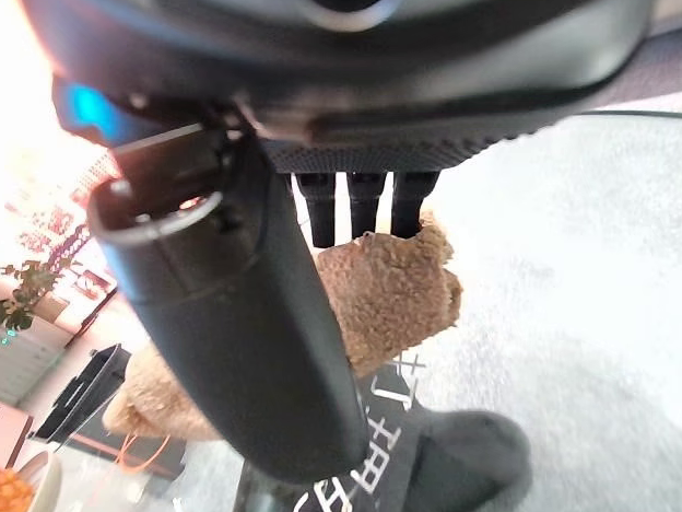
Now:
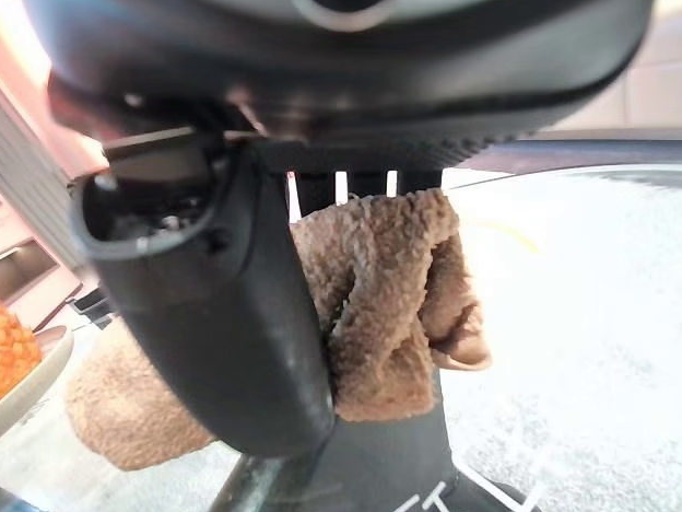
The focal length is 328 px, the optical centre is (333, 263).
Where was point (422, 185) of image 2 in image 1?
on the gripper
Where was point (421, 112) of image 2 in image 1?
on the gripper
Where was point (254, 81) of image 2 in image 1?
on the gripper
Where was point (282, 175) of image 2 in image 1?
on the gripper
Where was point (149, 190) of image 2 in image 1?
on the gripper
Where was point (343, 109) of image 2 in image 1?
on the gripper
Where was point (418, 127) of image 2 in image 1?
on the gripper
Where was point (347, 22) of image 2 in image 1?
on the gripper
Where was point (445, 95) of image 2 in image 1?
on the gripper
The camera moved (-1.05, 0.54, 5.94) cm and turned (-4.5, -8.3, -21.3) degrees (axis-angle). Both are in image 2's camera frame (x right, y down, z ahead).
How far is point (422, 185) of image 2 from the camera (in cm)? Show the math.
Same point in image 1: it moves with the camera, so can't triangulate
Depth by eye ≈ 8.6 cm
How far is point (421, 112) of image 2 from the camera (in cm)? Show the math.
Same point in image 1: it moves with the camera, so can't triangulate
Depth by eye ≈ 5.4 cm
